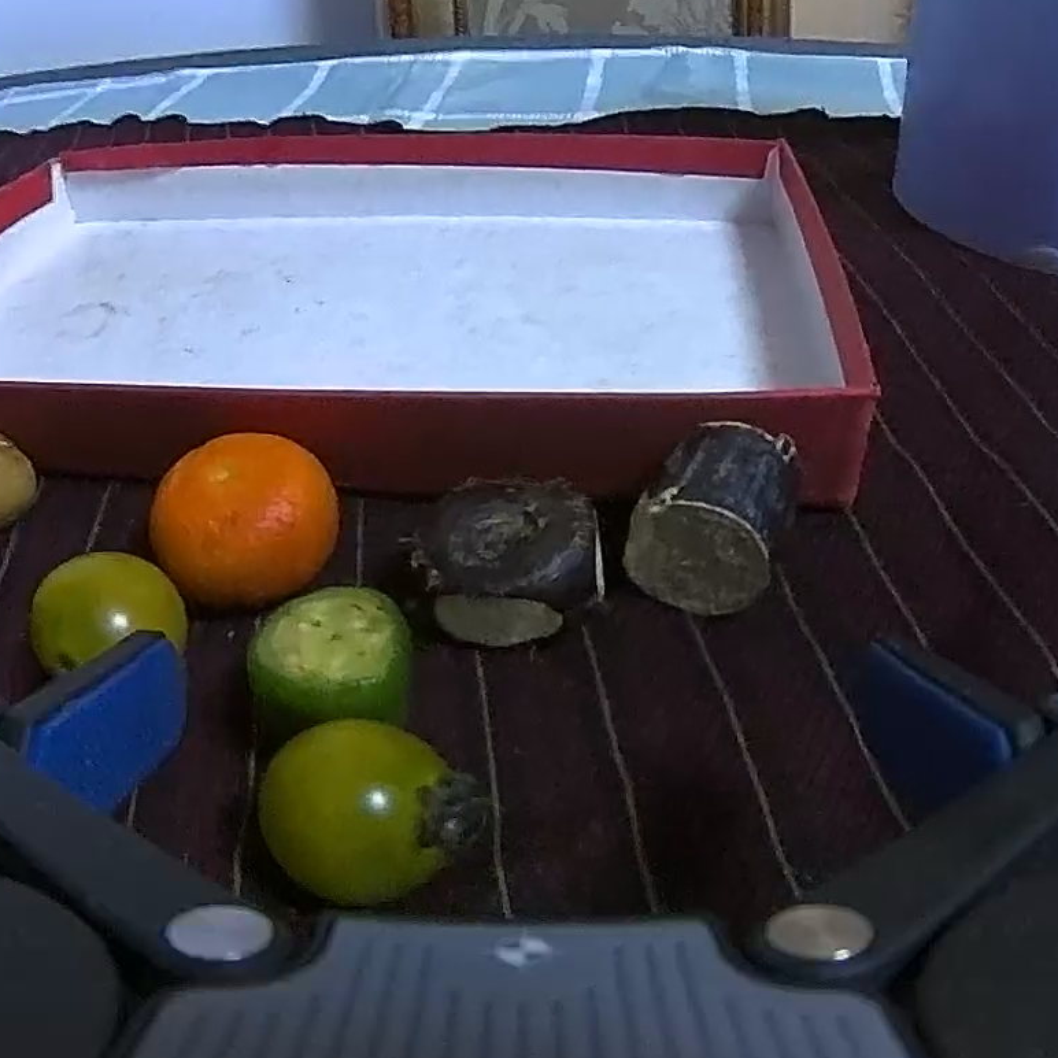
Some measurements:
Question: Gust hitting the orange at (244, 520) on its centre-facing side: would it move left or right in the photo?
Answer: Left

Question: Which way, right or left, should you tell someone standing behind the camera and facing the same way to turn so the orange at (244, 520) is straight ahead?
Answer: Left

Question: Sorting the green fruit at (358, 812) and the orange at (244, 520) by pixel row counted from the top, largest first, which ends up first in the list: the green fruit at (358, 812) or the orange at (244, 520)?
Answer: The green fruit

